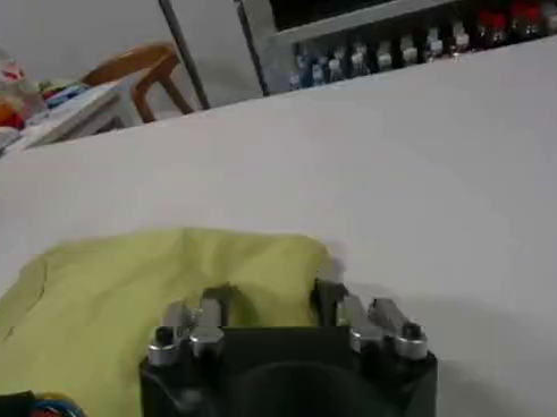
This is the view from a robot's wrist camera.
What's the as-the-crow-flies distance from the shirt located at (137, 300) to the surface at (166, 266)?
1.3 in
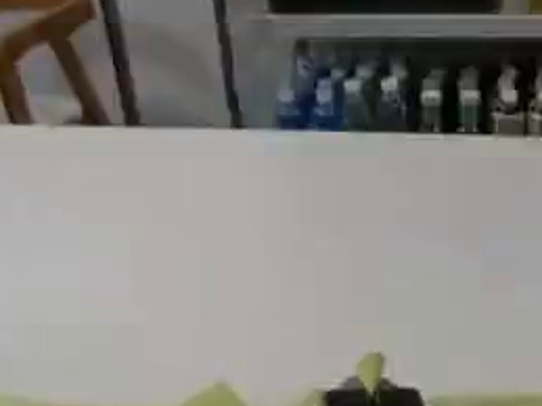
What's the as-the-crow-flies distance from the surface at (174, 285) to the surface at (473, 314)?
7.2 in
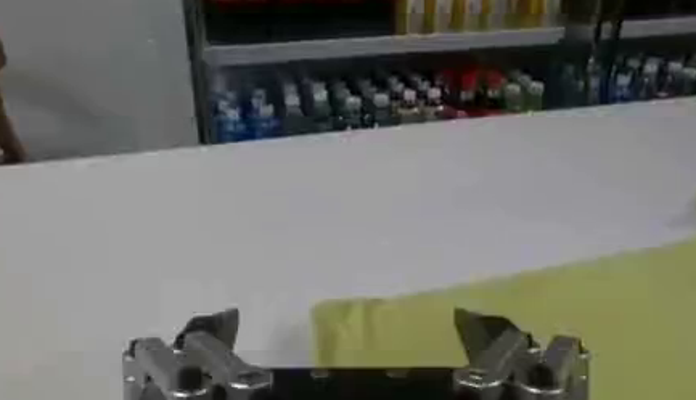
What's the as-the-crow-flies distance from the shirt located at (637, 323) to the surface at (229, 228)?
9.8 in
